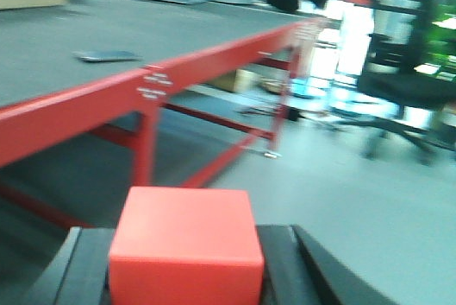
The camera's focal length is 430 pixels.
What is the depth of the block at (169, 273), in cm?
9.3
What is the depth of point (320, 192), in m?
2.19
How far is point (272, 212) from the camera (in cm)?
199.2
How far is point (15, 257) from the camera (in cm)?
157.4
